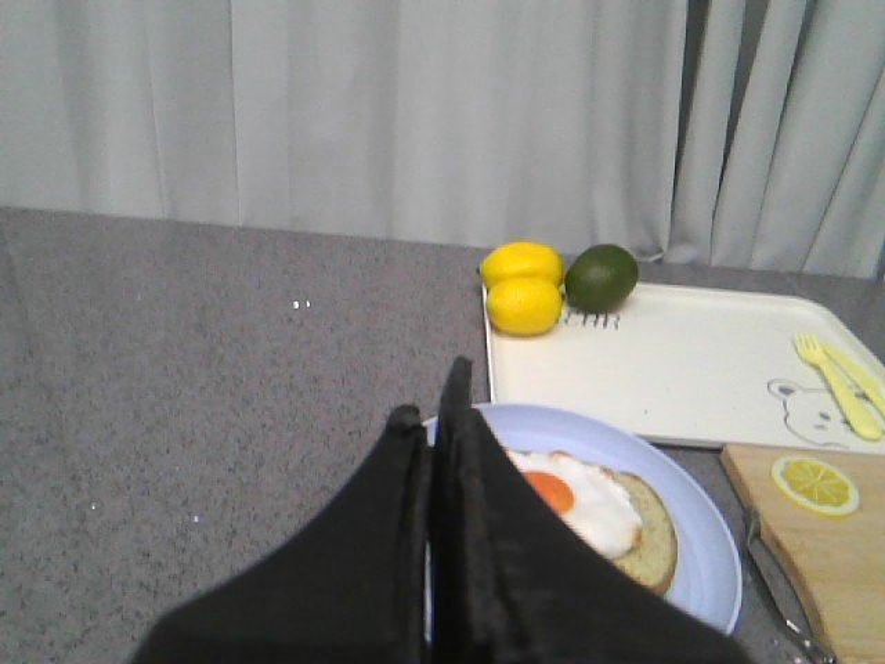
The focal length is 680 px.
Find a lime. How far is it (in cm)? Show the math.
Position in the image: (603, 275)
Opposite edges: (576, 307), (626, 249)
Size in the image = √((626 − 576)² + (307 − 249)²) = 77 px
True size ≈ 7.8 cm
Distance from the camera = focal length × true size ÷ size in the image = 680 × 7.8 ÷ 77 = 68.9 cm
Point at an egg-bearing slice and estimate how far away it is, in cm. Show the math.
Position in the image: (578, 490)
Opposite edges: (542, 452), (635, 545)
Size in the image = √((635 − 542)² + (545 − 452)²) = 132 px
True size ≈ 8.6 cm
Distance from the camera = focal length × true size ÷ size in the image = 680 × 8.6 ÷ 132 = 44.3 cm
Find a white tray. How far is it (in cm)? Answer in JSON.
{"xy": [696, 367], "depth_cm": 63.9}
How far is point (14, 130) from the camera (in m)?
0.777
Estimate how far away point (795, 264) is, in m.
0.861
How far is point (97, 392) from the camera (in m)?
0.532
